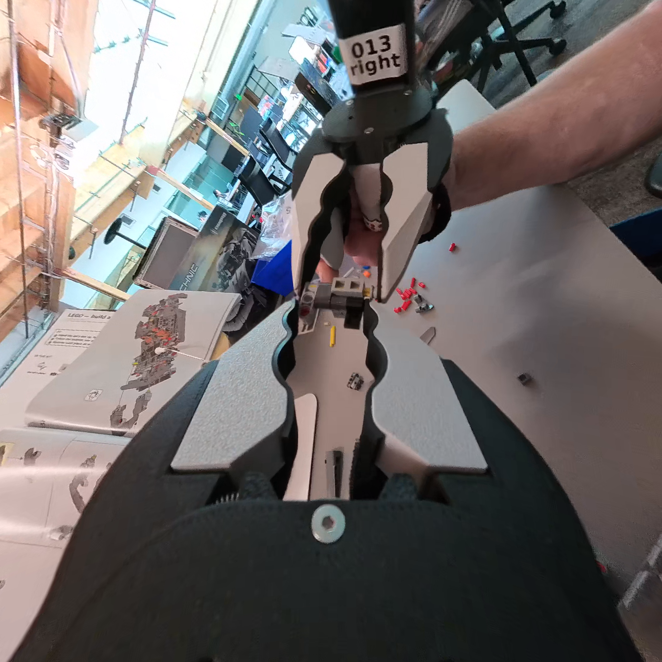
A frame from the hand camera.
- The surface at x=651, y=91 from the surface at x=147, y=68, distance?
- around 684.4 centimeters
- does the surface at x=305, y=428 sit further than 22 centimeters away from the lens
(Y/N)
- Y
- Verify: the surface at x=444, y=44 has smaller depth from the camera than the surface at x=651, y=91. (Y/N)
- N
- Between the surface at x=147, y=68 and the surface at x=490, y=299, which is further from where the shot was taken?
- the surface at x=147, y=68
